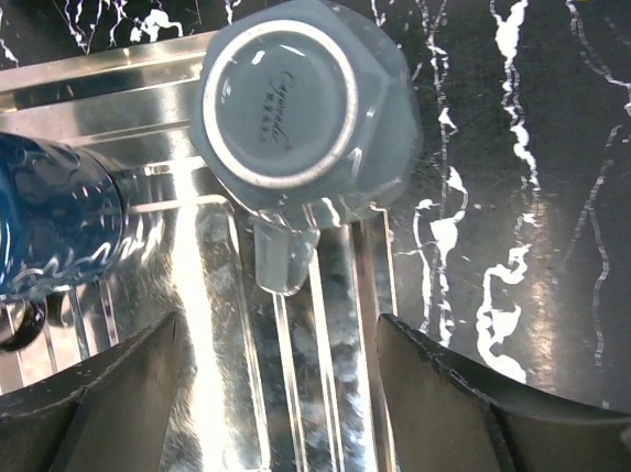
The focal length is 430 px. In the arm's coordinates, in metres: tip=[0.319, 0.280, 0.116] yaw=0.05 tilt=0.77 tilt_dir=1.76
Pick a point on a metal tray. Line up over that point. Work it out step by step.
Metal tray: at (280, 439)
Where the gripper would land: (303, 283)
Error right in the picture: about -0.015 m
Error up in the picture: about -0.098 m
Picture right, in the arm's axes = (cos(yaw), sin(yaw)) = (cos(0.05), sin(0.05)) = (0.999, 0.050)
Picture up, in the arm's axes = (-sin(yaw), cos(yaw)) = (-0.050, 0.999)
Move = error right * picture right + error up * picture up = -0.015 * (0.999, 0.050) + (-0.098) * (-0.050, 0.999) = (-0.010, -0.099) m
Target = tip + move = (0.319, 0.280) + (-0.010, -0.099) = (0.309, 0.181) m
Distance to move = sqrt((-0.010)^2 + (-0.099)^2) = 0.100 m
Lined up to begin with (within 0.02 m)? 0.100 >= 0.02, so no
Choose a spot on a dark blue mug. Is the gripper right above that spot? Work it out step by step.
Dark blue mug: at (25, 215)
Where the gripper would land: (303, 283)
Error right in the picture: about -0.111 m
Error up in the picture: about 0.040 m
Picture right, in the arm's axes = (cos(yaw), sin(yaw)) = (cos(0.05), sin(0.05)) = (0.999, 0.050)
Picture up, in the arm's axes = (-sin(yaw), cos(yaw)) = (-0.050, 0.999)
Move = error right * picture right + error up * picture up = -0.111 * (0.999, 0.050) + 0.040 * (-0.050, 0.999) = (-0.113, 0.034) m
Target = tip + move = (0.319, 0.280) + (-0.113, 0.034) = (0.206, 0.314) m
Distance to move = sqrt((-0.113)^2 + 0.034^2) = 0.118 m
Lined up (within 0.02 m)? 0.118 >= 0.02, so no
